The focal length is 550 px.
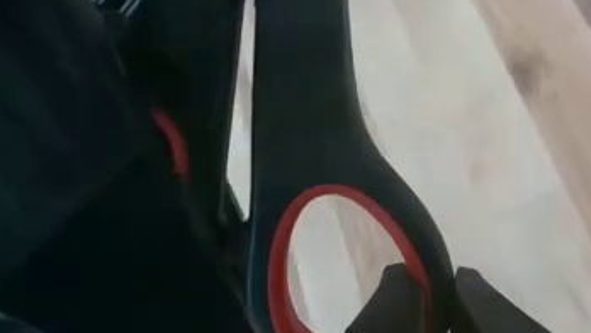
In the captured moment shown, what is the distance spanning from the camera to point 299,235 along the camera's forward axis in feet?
1.193

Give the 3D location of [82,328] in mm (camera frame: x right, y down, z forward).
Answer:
(-33, 25, 90)

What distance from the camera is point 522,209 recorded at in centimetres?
25.4

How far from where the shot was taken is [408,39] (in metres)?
0.328

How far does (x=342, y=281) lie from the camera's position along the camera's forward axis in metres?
0.329

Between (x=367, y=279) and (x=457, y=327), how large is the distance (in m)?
0.237

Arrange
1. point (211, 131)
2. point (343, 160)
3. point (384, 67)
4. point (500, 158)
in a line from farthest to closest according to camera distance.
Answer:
point (384, 67) → point (500, 158) → point (211, 131) → point (343, 160)

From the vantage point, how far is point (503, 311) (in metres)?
0.079

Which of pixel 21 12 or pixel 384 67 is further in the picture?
pixel 384 67

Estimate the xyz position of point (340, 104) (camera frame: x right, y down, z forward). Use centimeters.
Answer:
(0.8, -1.1, 9.8)

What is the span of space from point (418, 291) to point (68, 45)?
6.3 centimetres

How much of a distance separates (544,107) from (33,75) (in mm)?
236

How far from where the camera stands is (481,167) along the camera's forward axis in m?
0.275

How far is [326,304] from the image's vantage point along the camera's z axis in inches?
13.16

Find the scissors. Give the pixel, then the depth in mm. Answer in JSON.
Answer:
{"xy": [304, 89], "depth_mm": 101}

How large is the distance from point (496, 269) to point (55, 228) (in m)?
0.223

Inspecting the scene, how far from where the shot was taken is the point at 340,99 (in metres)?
0.098

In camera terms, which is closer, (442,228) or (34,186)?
(34,186)
